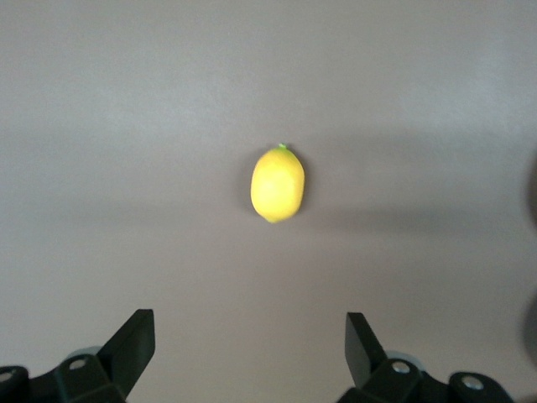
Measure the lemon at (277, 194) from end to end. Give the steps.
True size ~ 8.7 cm
Endpoints: (277, 147), (277, 221)
Size in the image = 221 - 147 = 74 px
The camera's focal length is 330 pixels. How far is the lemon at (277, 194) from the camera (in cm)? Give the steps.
Distance = focal length * true size / size in the image = 330 * 8.7 / 74 = 38.8 cm
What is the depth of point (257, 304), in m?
0.468
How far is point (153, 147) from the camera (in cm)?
42.5
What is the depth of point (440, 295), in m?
0.446
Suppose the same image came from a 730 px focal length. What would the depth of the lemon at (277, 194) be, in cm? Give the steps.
Distance = focal length * true size / size in the image = 730 * 8.7 / 74 = 85.8 cm
